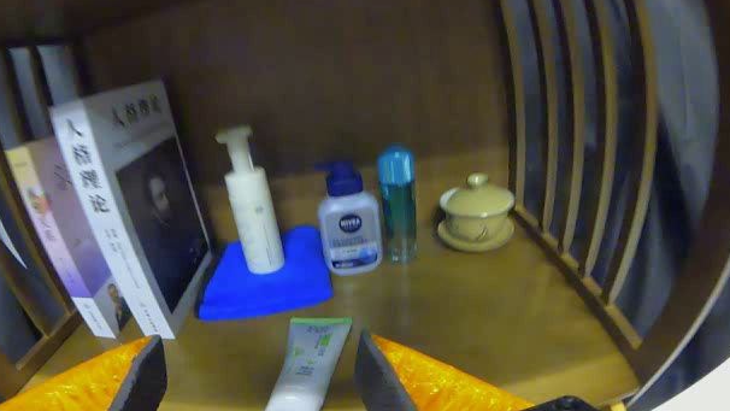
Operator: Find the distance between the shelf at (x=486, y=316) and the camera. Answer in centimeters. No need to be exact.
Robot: The depth is 34 centimetres.
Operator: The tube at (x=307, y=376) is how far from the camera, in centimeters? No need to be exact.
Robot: I'd estimate 26 centimetres.
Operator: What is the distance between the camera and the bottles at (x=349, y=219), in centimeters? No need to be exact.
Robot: It's about 39 centimetres away.
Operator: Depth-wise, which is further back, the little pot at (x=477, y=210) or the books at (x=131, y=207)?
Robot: Farther: the little pot
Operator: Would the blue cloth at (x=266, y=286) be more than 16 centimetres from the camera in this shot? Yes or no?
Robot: yes
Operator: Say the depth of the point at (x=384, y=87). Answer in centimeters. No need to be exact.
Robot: The camera is 44 centimetres from the point at (x=384, y=87).
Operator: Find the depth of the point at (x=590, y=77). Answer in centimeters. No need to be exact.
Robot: That's 27 centimetres.
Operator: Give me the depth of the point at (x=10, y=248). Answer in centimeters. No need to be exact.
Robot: It's 25 centimetres away.
